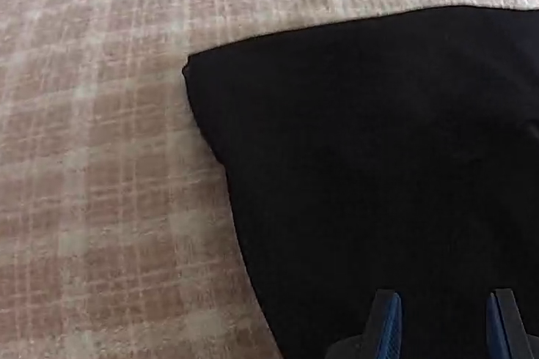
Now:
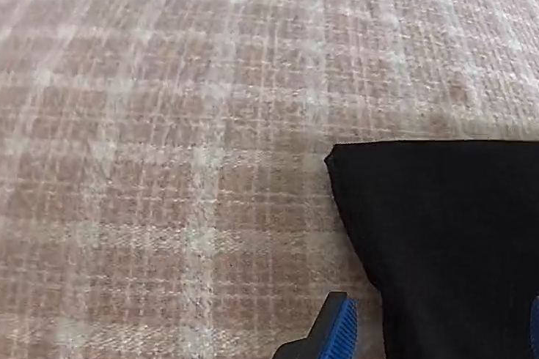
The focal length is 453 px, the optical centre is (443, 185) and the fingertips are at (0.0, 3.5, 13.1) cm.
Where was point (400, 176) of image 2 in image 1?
[247, 69]
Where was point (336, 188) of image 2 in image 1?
[190, 93]
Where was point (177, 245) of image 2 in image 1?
[58, 166]
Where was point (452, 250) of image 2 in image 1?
[296, 121]
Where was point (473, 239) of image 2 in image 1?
[319, 109]
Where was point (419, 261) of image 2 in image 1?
[262, 135]
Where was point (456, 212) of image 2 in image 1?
[301, 88]
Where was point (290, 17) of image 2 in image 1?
out of view
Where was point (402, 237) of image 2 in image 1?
[245, 116]
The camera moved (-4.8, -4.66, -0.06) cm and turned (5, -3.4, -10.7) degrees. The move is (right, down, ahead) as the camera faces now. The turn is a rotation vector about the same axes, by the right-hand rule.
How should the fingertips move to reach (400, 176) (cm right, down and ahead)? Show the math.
In image 1: (247, 69)
Lens distortion: too large to triangulate
Depth: about 19.3 cm
Right of the camera = (x - centre x) * depth / focal length = (400 - 443) * 19.3 / 453 = -1.8 cm
Down from the camera = (y - centre y) * depth / focal length = (176 - 185) * 19.3 / 453 = -0.4 cm
Offset = (right, down, depth) - fingertips = (-1.8, -0.4, 19.3) - (0.0, 3.5, 13.1) = (-1.8, -3.9, 6.2) cm
Would closing now pinch that exact spot? no
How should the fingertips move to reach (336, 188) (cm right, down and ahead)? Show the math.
In image 1: (190, 93)
Lens distortion: too large to triangulate
Depth: about 18.3 cm
Right of the camera = (x - centre x) * depth / focal length = (336 - 443) * 18.3 / 453 = -4.3 cm
Down from the camera = (y - centre y) * depth / focal length = (188 - 185) * 18.3 / 453 = 0.1 cm
Offset = (right, down, depth) - fingertips = (-4.3, 0.1, 18.3) - (0.0, 3.5, 13.1) = (-4.3, -3.4, 5.2) cm
Would closing now pinch that exact spot? no
